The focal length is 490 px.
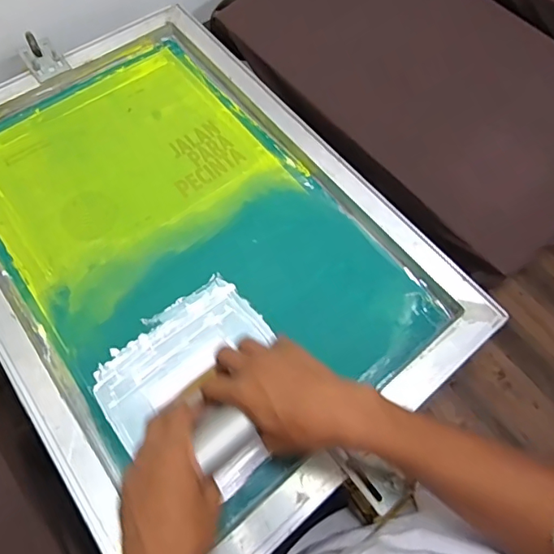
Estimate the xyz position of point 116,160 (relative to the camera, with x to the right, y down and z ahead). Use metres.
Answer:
(-0.220, -0.160, 0.640)

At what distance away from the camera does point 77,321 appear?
0.556 m

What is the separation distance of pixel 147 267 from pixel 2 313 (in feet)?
0.533

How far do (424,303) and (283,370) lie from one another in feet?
0.826

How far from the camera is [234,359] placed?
17.76 inches

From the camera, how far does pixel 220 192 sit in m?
0.632

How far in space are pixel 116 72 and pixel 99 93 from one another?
0.050 meters

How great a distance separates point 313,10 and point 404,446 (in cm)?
83.7

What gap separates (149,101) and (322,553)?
23.52 inches

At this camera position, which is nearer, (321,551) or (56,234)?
(321,551)

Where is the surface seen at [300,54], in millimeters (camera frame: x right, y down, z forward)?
(47, -455, 944)

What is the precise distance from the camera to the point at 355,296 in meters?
0.600

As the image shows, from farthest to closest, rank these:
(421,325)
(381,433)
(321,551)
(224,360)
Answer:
(421,325), (321,551), (224,360), (381,433)

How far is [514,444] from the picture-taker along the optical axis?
1.403 m

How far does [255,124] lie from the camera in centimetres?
67.8

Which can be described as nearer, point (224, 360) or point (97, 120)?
point (224, 360)

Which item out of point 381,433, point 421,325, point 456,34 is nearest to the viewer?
point 381,433

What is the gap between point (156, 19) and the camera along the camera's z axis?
28.12 inches

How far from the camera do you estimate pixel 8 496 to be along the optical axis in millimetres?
537

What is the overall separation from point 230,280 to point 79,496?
0.873 feet

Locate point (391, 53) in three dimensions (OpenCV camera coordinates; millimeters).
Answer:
(216, -422, 881)

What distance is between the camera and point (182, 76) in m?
0.705

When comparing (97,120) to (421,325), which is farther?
(97,120)
